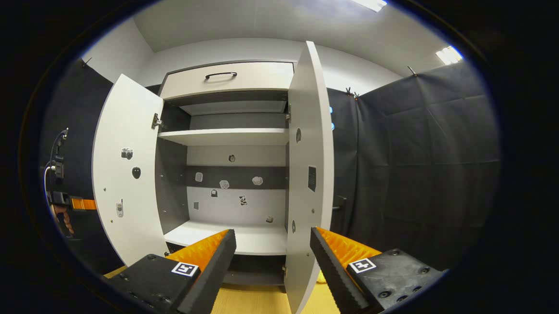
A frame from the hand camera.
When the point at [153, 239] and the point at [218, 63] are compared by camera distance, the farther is the point at [218, 63].
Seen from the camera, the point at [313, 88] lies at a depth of 21 centimetres.
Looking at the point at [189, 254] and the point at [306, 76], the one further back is the point at [306, 76].
